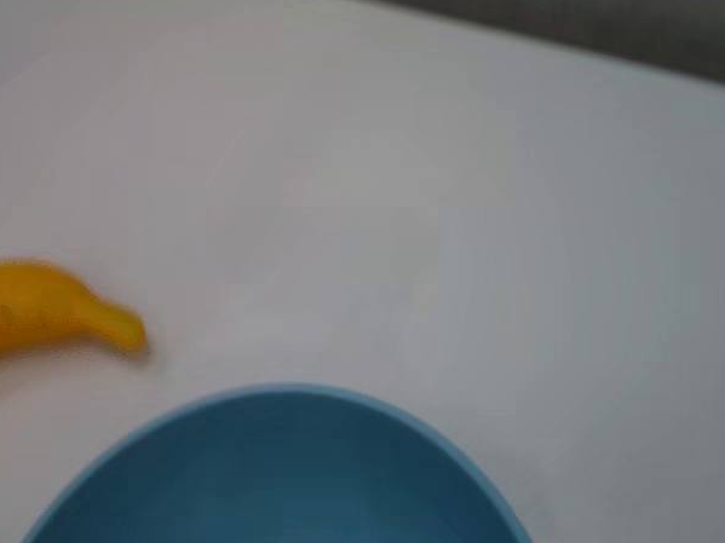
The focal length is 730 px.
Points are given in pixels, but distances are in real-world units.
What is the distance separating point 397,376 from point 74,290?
0.147 metres

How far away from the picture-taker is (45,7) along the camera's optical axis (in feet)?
1.779

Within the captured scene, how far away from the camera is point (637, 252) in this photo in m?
0.367

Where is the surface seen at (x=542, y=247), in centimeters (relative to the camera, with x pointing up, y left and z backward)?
(1.2, -9.1, -37.1)

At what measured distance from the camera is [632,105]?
0.443 m

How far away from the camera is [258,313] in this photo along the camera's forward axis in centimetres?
35.1

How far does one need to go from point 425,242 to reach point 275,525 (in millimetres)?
166

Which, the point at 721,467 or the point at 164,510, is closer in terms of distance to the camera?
the point at 164,510

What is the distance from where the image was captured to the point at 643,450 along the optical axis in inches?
11.73

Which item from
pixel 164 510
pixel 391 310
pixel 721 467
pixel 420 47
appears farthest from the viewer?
pixel 420 47

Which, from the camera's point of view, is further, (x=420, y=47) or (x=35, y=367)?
(x=420, y=47)

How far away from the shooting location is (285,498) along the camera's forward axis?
26.5cm

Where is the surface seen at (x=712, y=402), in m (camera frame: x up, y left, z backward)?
(-0.055, -0.147, -0.311)

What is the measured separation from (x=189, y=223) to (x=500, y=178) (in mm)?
172

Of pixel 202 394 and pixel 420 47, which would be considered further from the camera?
pixel 420 47

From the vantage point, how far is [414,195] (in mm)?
400

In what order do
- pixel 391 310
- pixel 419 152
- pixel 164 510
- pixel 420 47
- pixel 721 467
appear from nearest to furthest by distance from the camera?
pixel 164 510 < pixel 721 467 < pixel 391 310 < pixel 419 152 < pixel 420 47

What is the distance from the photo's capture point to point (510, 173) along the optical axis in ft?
1.340

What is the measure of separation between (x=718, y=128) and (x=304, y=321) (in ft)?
0.880

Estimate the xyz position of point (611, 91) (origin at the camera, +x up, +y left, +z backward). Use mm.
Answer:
(111, -154, -453)

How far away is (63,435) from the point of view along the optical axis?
1.027ft

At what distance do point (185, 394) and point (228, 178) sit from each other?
0.141 meters

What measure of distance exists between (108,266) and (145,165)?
0.255 feet
